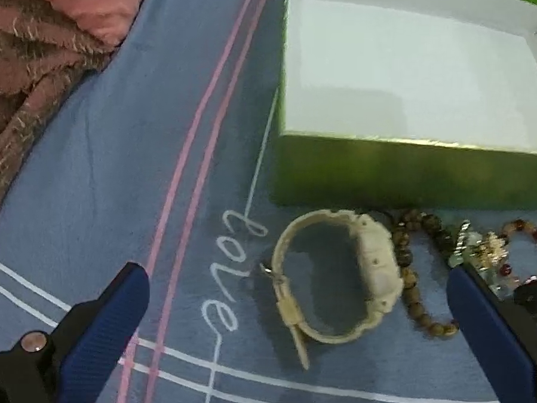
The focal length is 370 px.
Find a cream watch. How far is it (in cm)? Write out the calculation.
Position in the image: (374, 244)
Opposite edges: (276, 304), (393, 253)
Apparent span = sqrt((393 - 276)^2 + (304 - 253)^2) = 128 px
Real span: about 5.9 cm
Depth = focal length * real span / apparent span = 370 * 5.9 / 128 = 17.1 cm
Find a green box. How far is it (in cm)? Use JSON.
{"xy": [447, 76], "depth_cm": 26.9}
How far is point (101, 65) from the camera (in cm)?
24.0
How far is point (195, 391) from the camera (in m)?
0.152
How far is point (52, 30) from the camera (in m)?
0.210
